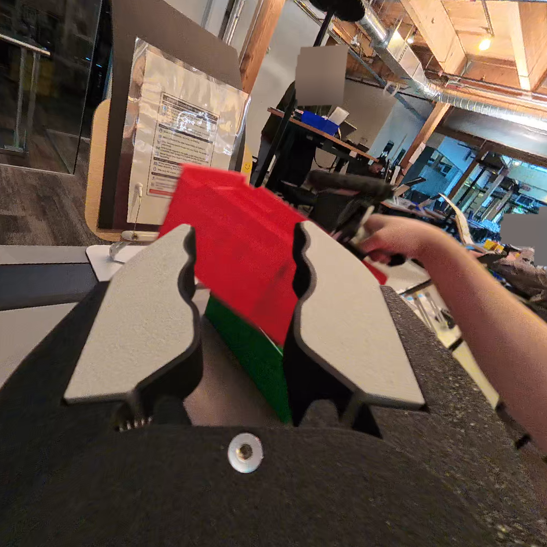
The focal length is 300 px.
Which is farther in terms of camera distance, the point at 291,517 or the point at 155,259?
the point at 155,259

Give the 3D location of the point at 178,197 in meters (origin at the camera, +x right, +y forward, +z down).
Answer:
(-0.099, 0.290, -0.079)

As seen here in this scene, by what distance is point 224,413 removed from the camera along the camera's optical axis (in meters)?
0.47

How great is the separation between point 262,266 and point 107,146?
35.0 cm

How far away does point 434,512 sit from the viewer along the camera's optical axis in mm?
49

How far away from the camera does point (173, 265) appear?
0.10 metres

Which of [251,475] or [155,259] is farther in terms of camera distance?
[155,259]

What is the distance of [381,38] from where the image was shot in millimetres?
4055

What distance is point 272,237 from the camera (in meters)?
0.27

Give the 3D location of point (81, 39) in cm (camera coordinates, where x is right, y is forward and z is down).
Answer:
(-204.9, 275.6, -250.4)

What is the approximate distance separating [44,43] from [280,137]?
10.022 ft

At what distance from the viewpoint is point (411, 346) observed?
7.8 centimetres

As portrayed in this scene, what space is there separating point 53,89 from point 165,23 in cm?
369.9

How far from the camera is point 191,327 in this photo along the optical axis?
3.01 inches

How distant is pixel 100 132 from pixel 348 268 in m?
0.48

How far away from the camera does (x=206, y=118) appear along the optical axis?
53.5 centimetres

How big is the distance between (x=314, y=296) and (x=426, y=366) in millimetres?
31

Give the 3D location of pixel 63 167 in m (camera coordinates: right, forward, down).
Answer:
(-1.932, 2.466, -0.975)

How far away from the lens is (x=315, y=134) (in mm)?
2557

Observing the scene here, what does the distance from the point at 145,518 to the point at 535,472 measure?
2.69 metres
